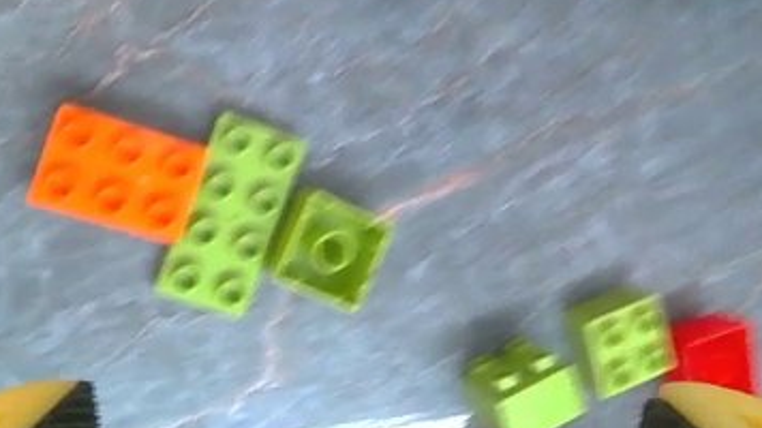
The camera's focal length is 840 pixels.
The yellow-green lego @ (523, 390), compared to the orange lego @ (114, 172), appears on the right side in the image.
The way the orange lego @ (114, 172) must go, vertically in the frame, to land at the yellow-green lego @ (523, 390) is down.
